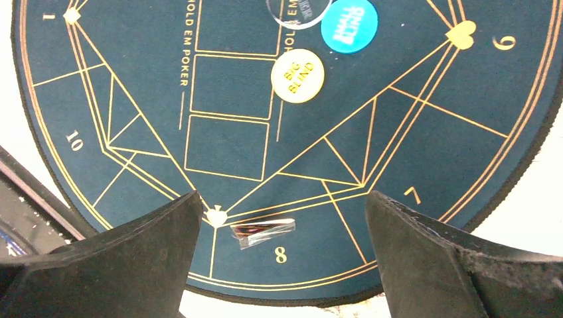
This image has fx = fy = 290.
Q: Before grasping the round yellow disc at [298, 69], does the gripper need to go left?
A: no
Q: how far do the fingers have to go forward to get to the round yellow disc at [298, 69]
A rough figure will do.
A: about 16 cm
